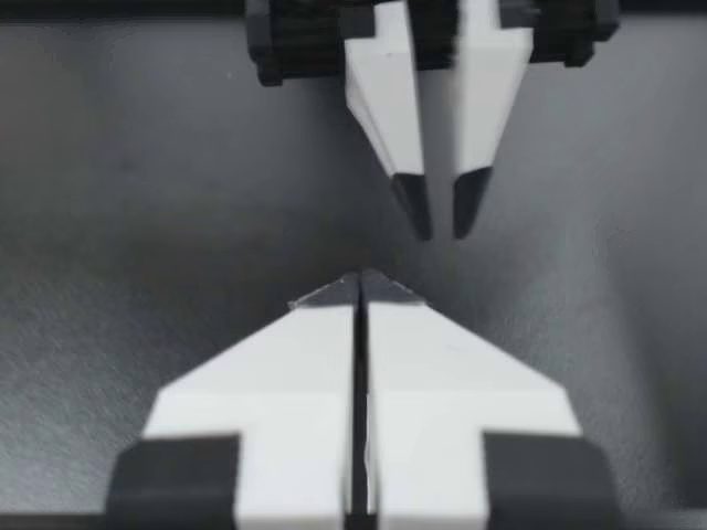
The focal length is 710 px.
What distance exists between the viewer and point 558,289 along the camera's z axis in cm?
35.8

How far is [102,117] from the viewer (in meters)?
0.433

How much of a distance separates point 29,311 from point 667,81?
1.325 feet

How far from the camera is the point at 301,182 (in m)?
0.402

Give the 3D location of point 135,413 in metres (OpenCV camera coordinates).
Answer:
(-0.097, 0.063, 0.319)

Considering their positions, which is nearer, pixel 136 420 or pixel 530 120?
pixel 136 420

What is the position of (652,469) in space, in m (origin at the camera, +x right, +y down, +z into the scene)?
(0.128, 0.083, 0.297)

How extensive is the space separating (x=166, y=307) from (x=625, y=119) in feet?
0.970

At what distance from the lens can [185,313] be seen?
1.166 feet

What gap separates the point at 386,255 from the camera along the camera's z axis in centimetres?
37.1

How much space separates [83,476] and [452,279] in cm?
19.7

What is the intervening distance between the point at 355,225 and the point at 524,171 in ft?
0.354

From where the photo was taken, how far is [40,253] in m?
0.375

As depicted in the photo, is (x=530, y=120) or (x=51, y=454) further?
(x=530, y=120)

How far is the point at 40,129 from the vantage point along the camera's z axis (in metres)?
0.427

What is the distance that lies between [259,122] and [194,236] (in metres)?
0.092

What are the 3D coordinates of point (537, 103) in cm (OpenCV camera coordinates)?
(12.0, -11.0, 45.0)

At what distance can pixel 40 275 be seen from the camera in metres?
0.366

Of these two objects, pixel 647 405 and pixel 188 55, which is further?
pixel 188 55

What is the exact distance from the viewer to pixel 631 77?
1.484ft

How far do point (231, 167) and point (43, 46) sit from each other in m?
0.173
